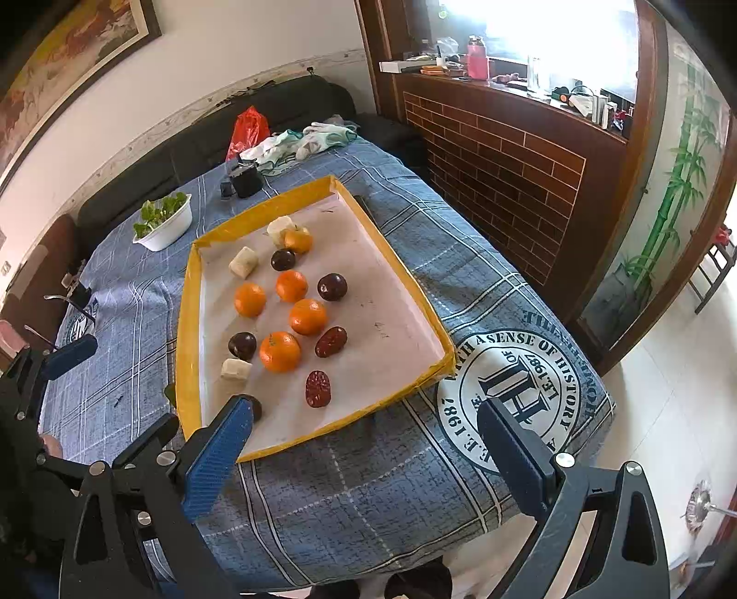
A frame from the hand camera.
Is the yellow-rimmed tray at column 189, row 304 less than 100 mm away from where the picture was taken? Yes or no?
No
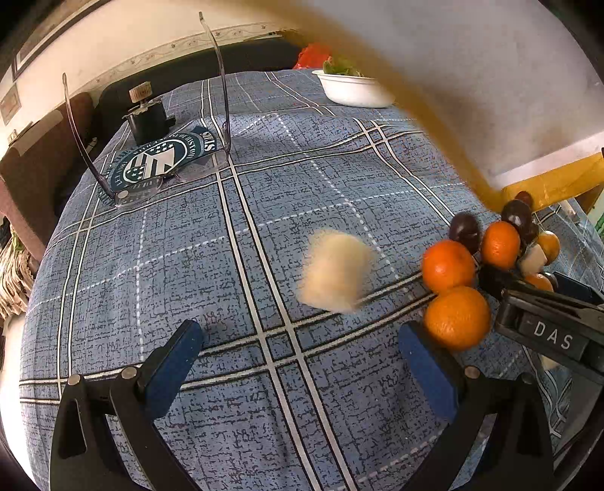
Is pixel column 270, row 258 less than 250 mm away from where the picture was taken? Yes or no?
Yes
